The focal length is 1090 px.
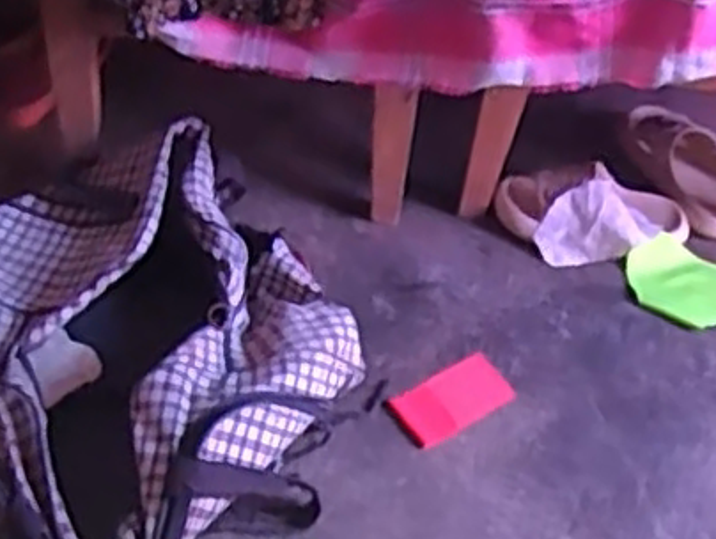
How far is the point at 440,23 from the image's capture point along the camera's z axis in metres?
0.940

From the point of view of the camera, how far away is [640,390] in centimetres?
109.5

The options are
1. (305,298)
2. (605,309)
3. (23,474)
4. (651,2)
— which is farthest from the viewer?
(605,309)

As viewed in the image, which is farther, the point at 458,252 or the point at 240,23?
the point at 458,252

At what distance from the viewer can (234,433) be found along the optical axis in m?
0.897

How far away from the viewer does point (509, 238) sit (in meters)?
1.205

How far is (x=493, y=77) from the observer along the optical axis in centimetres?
95.9

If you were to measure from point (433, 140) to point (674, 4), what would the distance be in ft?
1.080

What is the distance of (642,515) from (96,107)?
2.144 ft

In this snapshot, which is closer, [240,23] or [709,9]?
[709,9]

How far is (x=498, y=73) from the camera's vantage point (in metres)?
0.958

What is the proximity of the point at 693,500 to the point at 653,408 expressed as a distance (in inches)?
4.15

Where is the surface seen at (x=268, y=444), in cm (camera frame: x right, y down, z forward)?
(-7.8, 15.2, 94.4)

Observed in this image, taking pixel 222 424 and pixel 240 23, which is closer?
pixel 222 424

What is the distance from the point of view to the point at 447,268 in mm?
1170

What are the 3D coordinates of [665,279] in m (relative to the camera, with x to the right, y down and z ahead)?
(0.335, 0.011, 1.199)

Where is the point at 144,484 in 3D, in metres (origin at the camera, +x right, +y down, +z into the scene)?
(-0.173, 0.174, 0.872)

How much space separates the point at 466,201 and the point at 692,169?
280 mm

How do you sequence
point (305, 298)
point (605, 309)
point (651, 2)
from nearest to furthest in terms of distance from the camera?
point (651, 2)
point (305, 298)
point (605, 309)

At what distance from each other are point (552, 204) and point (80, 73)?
0.508 meters

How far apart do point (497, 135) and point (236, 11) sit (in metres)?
0.314

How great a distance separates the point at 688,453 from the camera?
41.24 inches

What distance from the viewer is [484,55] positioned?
94.8 centimetres
